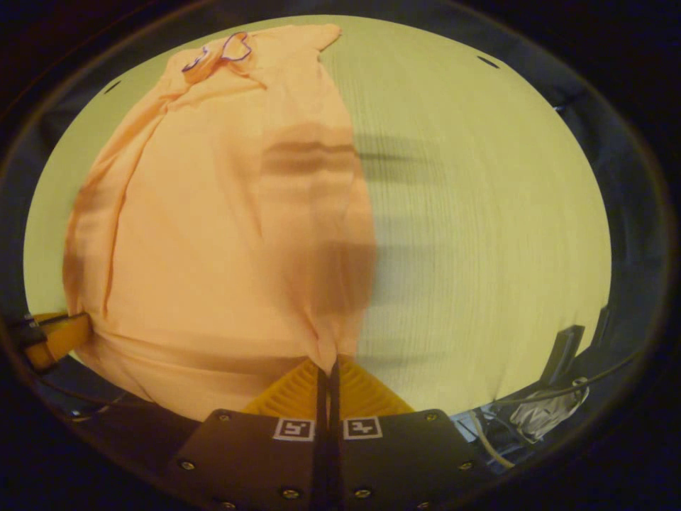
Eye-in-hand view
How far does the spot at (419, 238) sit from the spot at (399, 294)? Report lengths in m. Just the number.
0.04
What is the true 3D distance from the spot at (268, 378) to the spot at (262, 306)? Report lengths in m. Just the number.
0.05
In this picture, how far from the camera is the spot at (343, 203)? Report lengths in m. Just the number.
0.13
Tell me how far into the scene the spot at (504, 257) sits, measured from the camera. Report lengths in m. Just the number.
0.13
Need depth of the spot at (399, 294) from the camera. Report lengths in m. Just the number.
0.13
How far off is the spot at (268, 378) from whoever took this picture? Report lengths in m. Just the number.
0.12
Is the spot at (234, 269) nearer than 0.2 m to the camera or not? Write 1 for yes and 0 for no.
1
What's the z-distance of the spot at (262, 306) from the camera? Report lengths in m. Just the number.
0.12
